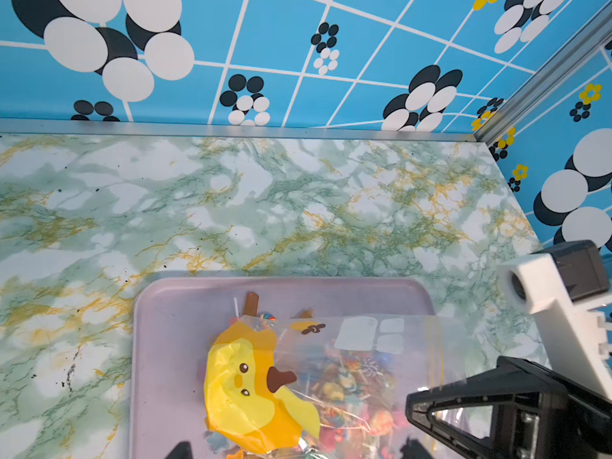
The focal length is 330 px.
Along the gripper's pointing direction, how far is the fingertip plane from the lilac tray seen at 172,352, in m? Leave out the unit. 0.201
What lateral correction lines the TCP up with the lilac tray seen at 172,352, in m? Leave out the unit. Positive means right. -0.121
